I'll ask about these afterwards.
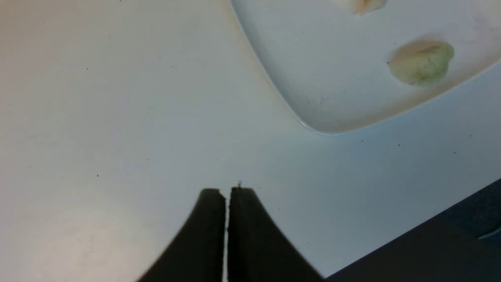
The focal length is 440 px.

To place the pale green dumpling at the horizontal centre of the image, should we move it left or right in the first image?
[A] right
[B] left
B
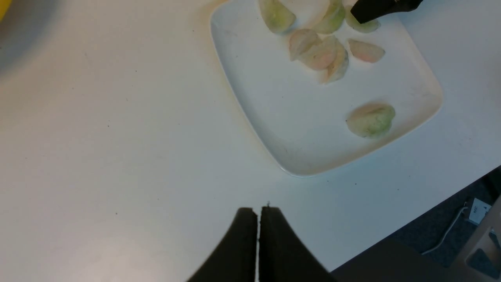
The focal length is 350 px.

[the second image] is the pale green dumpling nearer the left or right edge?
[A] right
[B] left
A
